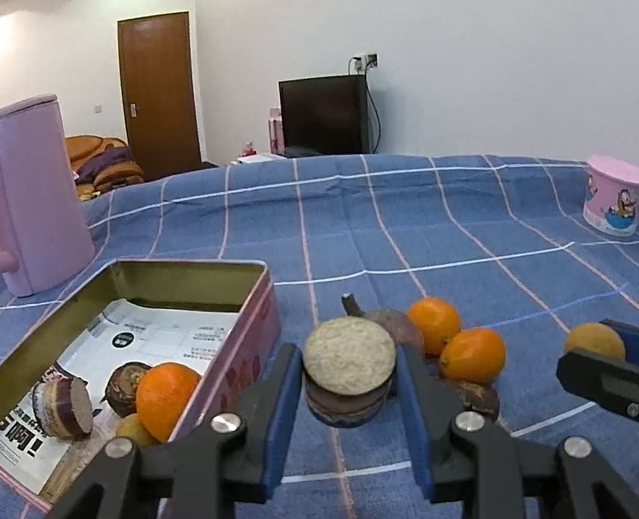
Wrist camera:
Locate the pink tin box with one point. x=263, y=295
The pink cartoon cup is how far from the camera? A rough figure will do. The depth is 341 millimeters.
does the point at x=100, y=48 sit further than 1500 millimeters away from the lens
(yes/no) Yes.
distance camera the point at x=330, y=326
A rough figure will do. 128 millimeters from the camera.
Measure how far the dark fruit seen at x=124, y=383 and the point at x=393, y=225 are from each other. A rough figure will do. It comes to 321 millimeters.
